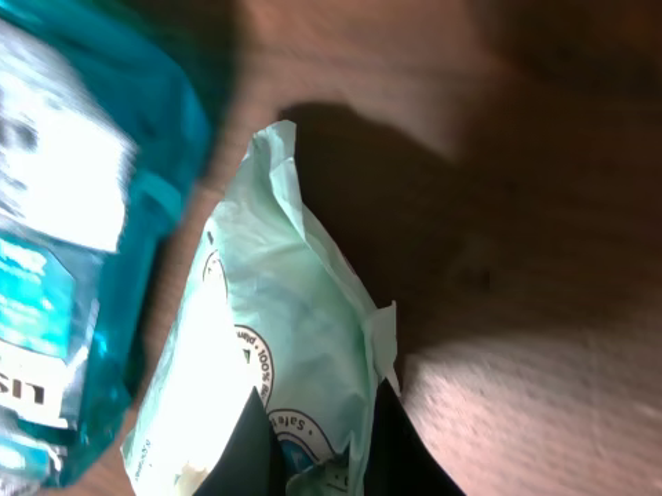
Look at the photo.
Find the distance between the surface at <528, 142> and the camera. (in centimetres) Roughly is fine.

About 7 centimetres from the camera.

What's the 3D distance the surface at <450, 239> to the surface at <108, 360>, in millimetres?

Just about 83 millimetres.

